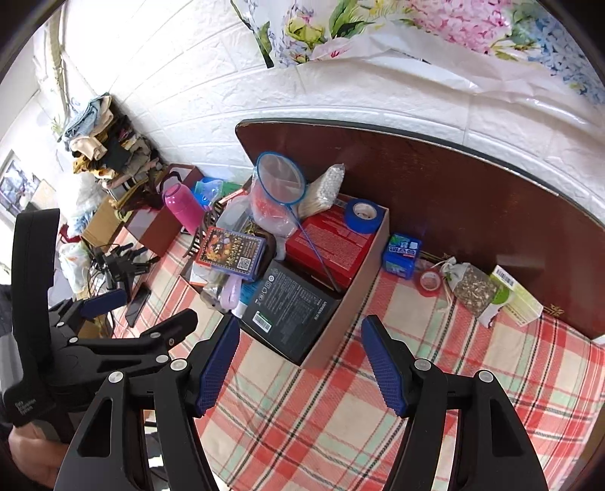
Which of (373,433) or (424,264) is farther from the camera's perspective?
(424,264)

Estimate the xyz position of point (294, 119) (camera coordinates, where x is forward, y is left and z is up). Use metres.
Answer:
(0.288, 0.010, 0.192)

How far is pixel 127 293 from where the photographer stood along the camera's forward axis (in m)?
0.580

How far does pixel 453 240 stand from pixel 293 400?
0.365 m

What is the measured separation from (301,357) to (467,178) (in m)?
0.289

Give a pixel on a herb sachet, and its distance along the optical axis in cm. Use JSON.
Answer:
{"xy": [473, 289], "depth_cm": 28.3}

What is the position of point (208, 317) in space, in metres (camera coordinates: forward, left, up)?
(0.483, 0.209, -0.133)

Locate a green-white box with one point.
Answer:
[516,298]

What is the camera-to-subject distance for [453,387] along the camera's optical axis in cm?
6.3

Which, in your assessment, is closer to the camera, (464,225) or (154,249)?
(464,225)

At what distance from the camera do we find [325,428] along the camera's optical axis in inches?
12.14

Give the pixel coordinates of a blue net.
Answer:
(281, 179)

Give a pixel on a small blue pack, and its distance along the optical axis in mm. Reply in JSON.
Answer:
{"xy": [402, 251], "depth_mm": 352}

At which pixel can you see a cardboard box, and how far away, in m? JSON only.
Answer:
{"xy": [352, 287], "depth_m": 0.298}

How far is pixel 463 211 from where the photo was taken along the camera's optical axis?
245 millimetres

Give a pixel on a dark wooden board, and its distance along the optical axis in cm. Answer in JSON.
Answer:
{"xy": [454, 189], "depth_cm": 22.9}

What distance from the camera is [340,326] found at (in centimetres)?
32.9

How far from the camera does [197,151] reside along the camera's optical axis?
1.706 feet

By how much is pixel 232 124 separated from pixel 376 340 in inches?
16.68

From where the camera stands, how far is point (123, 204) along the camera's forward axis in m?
0.626

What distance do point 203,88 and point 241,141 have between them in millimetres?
129

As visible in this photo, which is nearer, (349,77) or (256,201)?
(349,77)

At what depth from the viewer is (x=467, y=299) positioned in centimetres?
29.4
